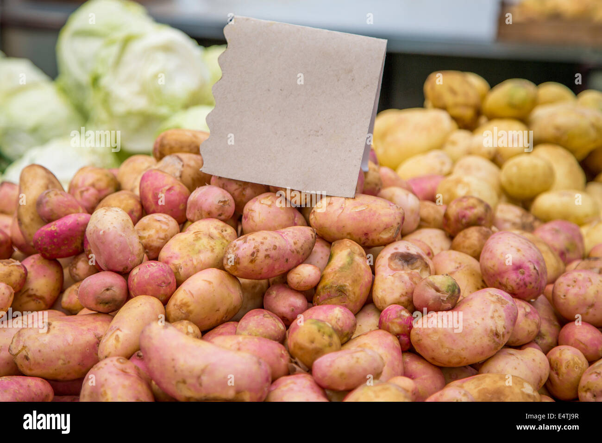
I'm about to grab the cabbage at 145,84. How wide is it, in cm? 18.0 centimetres.
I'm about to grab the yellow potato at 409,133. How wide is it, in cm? 5.7 centimetres.
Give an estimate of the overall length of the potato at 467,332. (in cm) 7.6 centimetres.
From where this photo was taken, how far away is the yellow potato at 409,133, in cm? 90.6 centimetres.
